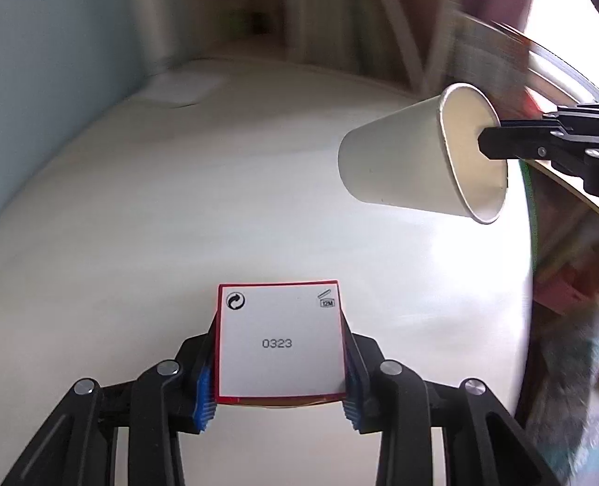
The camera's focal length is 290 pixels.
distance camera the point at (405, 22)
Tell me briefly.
The distance between the lens and the point at (405, 22) is 35 cm.
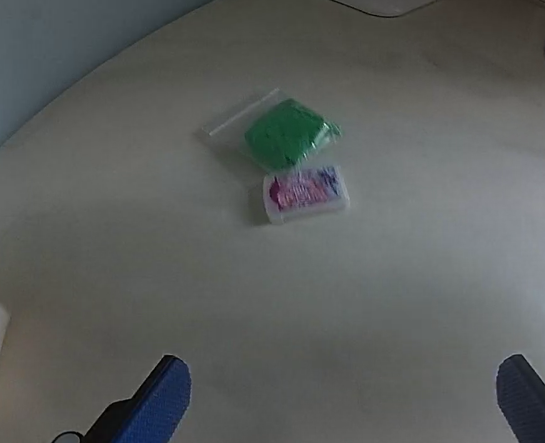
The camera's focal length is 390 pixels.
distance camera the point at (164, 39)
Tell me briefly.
The distance between the lens and the point at (164, 39) is 34 cm.
